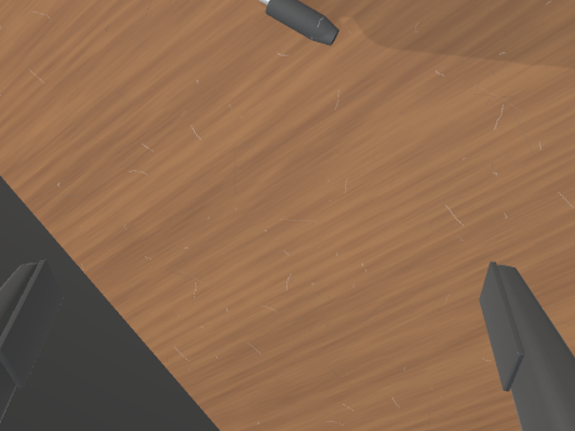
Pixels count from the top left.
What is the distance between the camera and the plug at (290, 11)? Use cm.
20.2cm
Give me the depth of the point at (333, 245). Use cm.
24.5cm
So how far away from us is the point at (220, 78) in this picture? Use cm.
22.8cm
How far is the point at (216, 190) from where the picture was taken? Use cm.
25.0cm
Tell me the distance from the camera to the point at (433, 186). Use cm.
22.3cm
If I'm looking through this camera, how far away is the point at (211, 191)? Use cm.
25.1cm
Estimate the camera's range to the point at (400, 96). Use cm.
21.2cm
